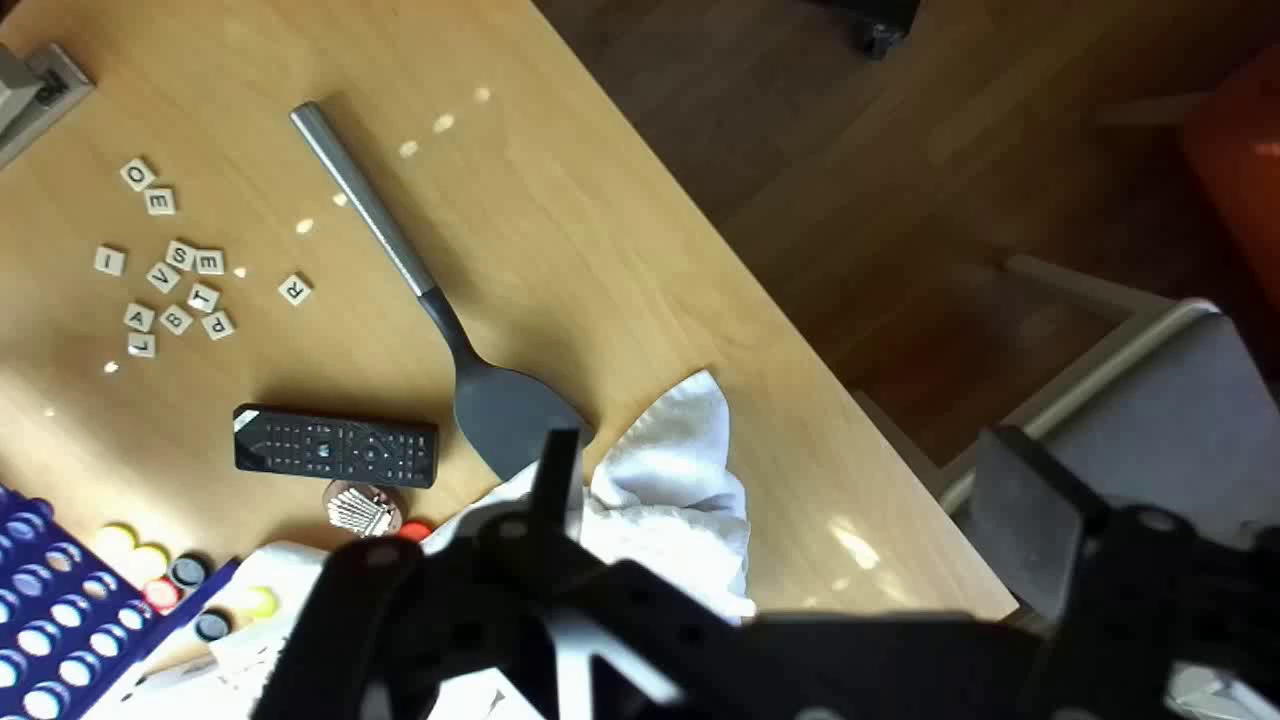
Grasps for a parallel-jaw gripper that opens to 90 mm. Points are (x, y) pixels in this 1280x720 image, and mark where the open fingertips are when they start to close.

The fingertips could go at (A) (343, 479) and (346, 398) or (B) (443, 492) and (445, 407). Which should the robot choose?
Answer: A

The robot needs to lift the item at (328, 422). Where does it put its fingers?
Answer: [[349, 392], [352, 485]]

